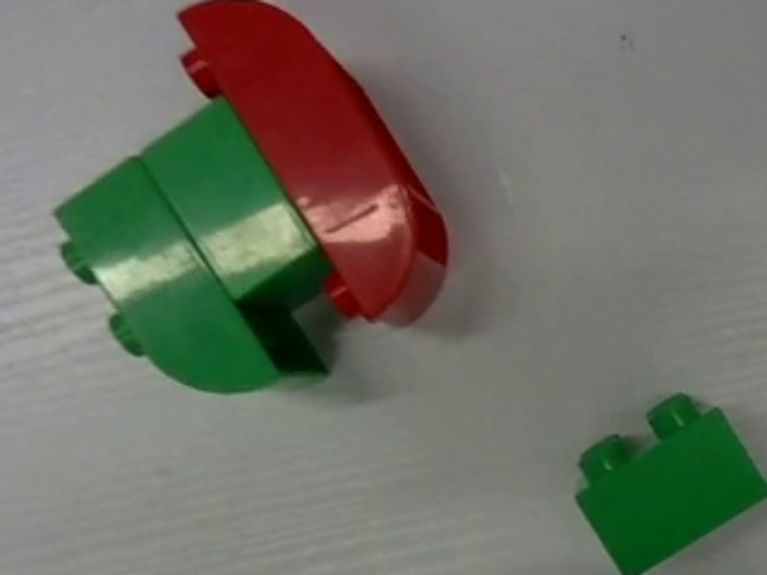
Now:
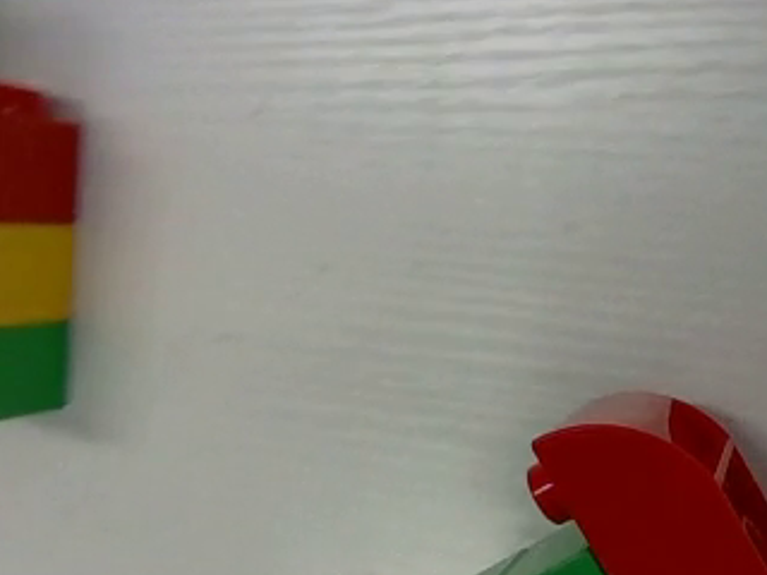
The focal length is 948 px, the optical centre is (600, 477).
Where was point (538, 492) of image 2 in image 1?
moved
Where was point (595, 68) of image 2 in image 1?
out of view
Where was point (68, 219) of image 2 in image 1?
out of view
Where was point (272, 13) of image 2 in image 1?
out of view
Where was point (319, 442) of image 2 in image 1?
out of view
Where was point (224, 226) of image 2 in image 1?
out of view
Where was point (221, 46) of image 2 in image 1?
out of view
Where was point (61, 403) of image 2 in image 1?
out of view
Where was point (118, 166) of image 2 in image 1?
out of view
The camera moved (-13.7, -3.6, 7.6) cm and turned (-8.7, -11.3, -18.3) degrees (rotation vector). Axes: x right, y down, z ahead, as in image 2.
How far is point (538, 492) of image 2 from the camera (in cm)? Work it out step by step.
Match in image 1: it moved, so can't triangulate
Estimated depth ~ 12.6 cm
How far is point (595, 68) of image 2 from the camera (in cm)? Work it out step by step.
Match in image 1: out of view, so can't triangulate
Estimated depth ~ 15.3 cm
